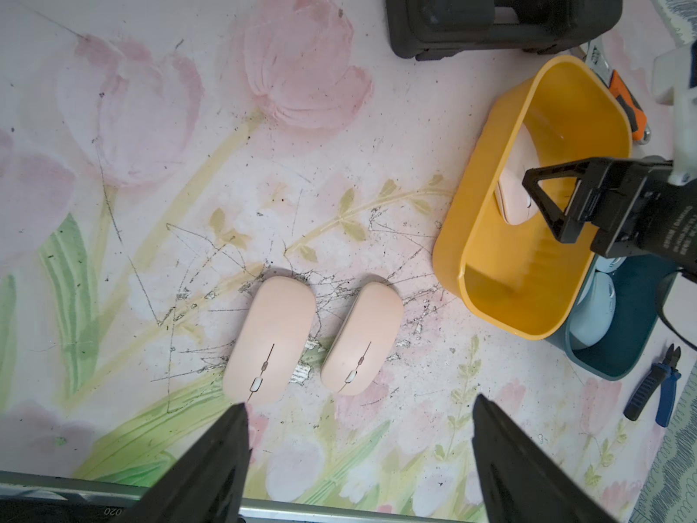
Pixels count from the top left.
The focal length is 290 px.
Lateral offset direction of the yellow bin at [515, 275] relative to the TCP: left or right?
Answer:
right
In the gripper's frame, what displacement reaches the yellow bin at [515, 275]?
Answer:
7.5 inches right, 3.9 inches down, 10.0 inches forward
